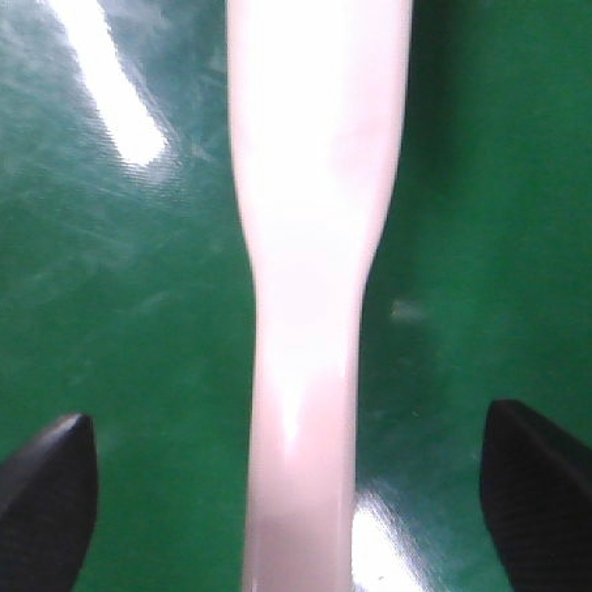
left/right distance from the fingertips to the handle @ column 303, row 327
Right by 0.4 cm

My camera shows the handle @ column 303, row 327; should I move up or down in this frame to point straight at it?
Up

Would the gripper still be short of the handle @ column 303, row 327 after advancing 5 cm in the direction it points? Write 1 for yes and 0 for no.
0

